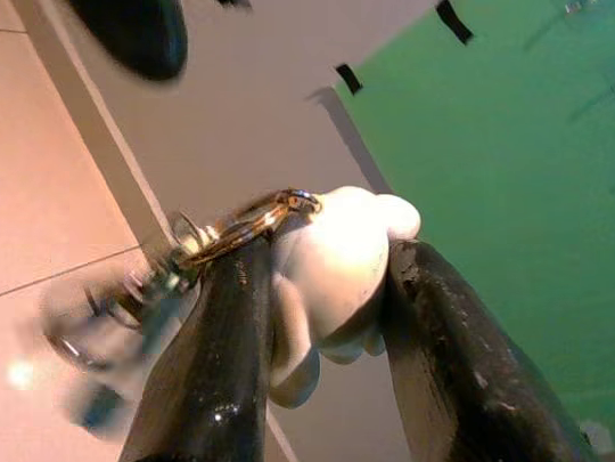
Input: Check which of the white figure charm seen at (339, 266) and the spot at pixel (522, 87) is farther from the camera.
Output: The spot at pixel (522, 87)
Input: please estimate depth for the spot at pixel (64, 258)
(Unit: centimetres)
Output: 83.3 centimetres
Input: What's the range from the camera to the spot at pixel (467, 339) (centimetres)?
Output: 6.5 centimetres
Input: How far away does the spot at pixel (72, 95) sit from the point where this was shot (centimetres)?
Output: 95.9 centimetres
